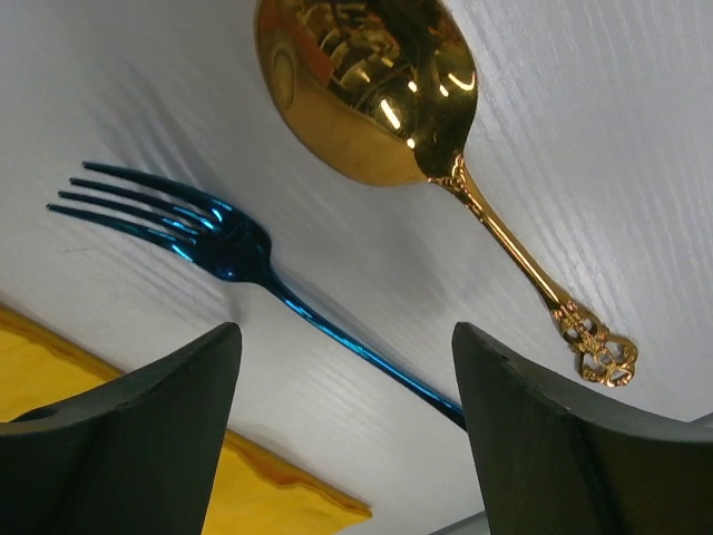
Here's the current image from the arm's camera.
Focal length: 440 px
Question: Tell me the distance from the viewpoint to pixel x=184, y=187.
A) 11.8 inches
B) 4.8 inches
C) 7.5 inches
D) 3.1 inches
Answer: B

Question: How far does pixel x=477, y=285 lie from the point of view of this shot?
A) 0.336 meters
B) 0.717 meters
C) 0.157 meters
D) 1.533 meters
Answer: C

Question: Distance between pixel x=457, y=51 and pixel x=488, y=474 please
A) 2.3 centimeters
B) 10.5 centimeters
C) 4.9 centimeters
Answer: B

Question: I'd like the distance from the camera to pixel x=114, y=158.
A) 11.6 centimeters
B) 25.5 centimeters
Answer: A

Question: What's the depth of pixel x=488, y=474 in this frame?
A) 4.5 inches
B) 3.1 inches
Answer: A

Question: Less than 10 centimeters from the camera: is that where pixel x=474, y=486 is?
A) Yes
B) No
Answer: B

